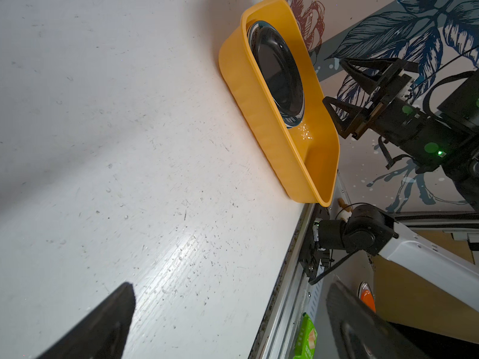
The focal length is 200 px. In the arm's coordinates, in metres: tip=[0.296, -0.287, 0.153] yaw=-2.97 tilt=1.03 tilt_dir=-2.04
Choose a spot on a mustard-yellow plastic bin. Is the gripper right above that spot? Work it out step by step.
Mustard-yellow plastic bin: at (255, 102)
Going straight down, the gripper lands at: (122, 266)
Error right in the image ≈ 0.149 m
Error up in the image ≈ 0.215 m
Image right, in the arm's axes = (cos(yaw), sin(yaw)) = (cos(-2.97), sin(-2.97)) = (-0.985, -0.171)
Image up, in the arm's axes = (-sin(yaw), cos(yaw)) = (0.171, -0.985)
Move = error right * image right + error up * image up = 0.149 * (-0.985, -0.171) + 0.215 * (0.171, -0.985) = (-0.110, -0.237) m
New position = tip + move = (0.296, -0.287) + (-0.110, -0.237) = (0.186, -0.524) m
Distance to move = sqrt((-0.110)^2 + (-0.237)^2) = 0.261 m
Lined up (within 0.02 m)? 0.261 >= 0.02, so no
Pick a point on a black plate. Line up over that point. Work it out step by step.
Black plate: at (279, 71)
Going straight down, the gripper lands at: (122, 266)
Error right in the image ≈ 0.217 m
Error up in the image ≈ 0.310 m
Image right, in the arm's axes = (cos(yaw), sin(yaw)) = (cos(-2.97), sin(-2.97)) = (-0.985, -0.171)
Image up, in the arm's axes = (-sin(yaw), cos(yaw)) = (0.171, -0.985)
Move = error right * image right + error up * image up = 0.217 * (-0.985, -0.171) + 0.310 * (0.171, -0.985) = (-0.161, -0.342) m
New position = tip + move = (0.296, -0.287) + (-0.161, -0.342) = (0.135, -0.629) m
Distance to move = sqrt((-0.161)^2 + (-0.342)^2) = 0.378 m
Lined up before moving (within 0.02 m)? 0.378 >= 0.02, so no
